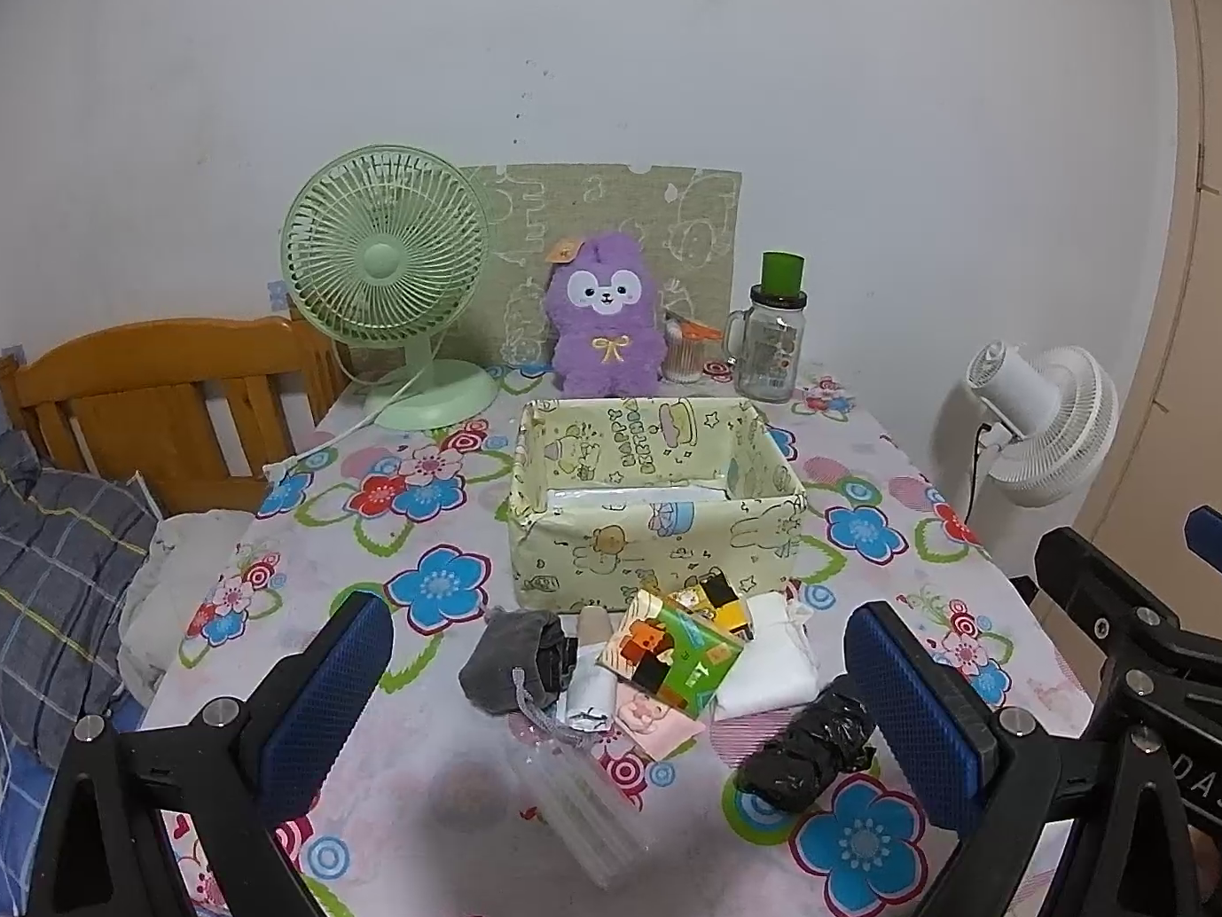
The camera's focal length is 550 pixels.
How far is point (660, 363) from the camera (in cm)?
68.5
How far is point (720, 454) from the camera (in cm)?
49.2
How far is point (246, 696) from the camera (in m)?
0.289
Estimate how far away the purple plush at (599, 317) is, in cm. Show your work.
Physical size ≈ 12.6 cm
Endpoints: (553, 323), (654, 310)
Size in pixels = √((654 - 553)² + (323 - 310)²) = 102 px
Depth = focal length · physical size / size in pixels = 550 · 12.6 / 102 = 67.9 cm
